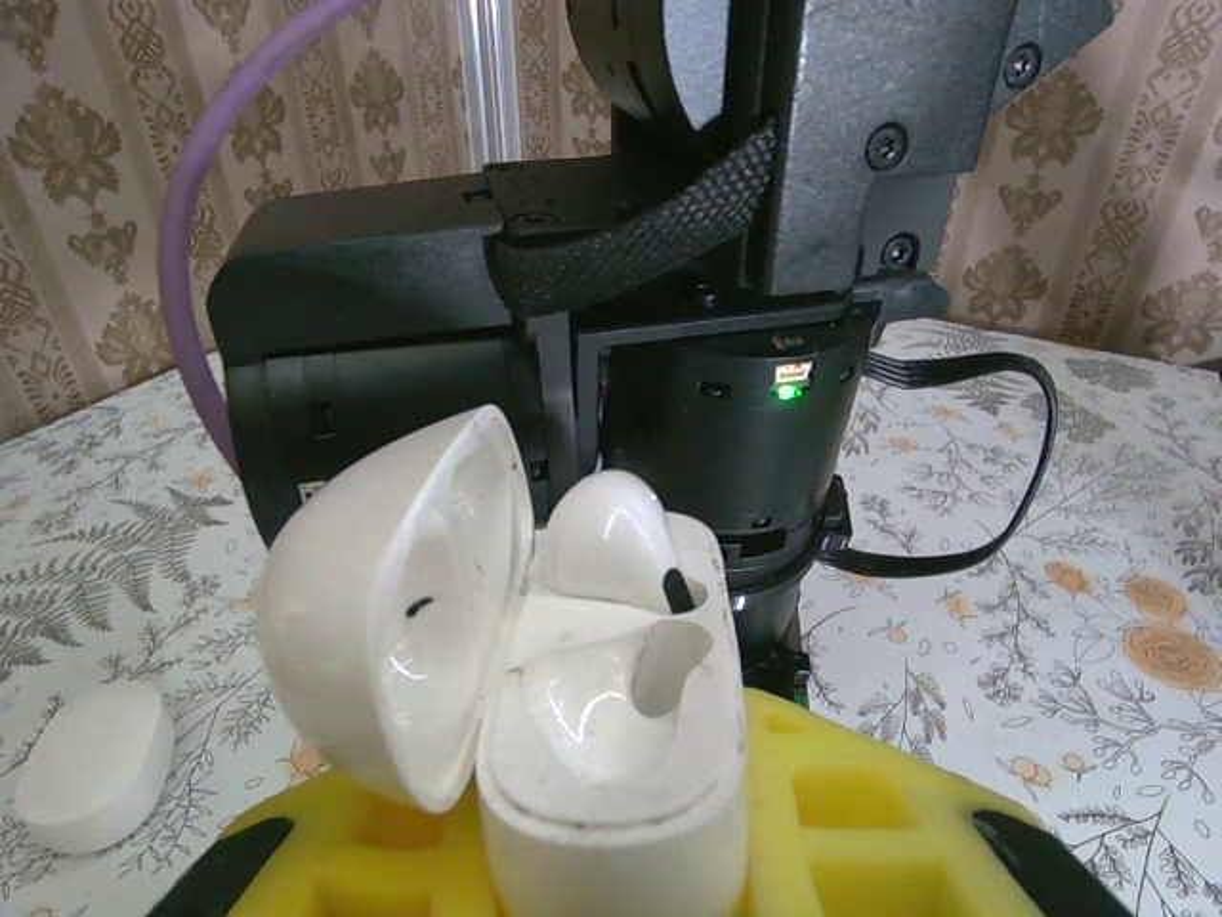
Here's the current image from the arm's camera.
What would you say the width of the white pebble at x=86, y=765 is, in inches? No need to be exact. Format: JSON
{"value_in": 2}

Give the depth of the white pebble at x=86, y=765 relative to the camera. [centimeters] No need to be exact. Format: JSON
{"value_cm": 26}

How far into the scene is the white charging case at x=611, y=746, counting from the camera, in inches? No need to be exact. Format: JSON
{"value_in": 2}

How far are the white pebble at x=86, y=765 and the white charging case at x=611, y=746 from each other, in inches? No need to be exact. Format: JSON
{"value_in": 11}

